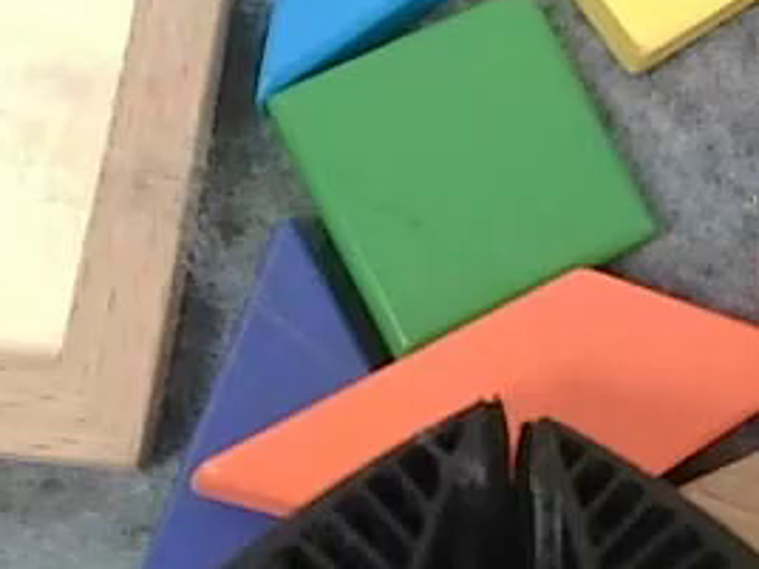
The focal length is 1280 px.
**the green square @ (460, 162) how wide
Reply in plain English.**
The green square @ (460, 162) is approximately 3 centimetres in width.

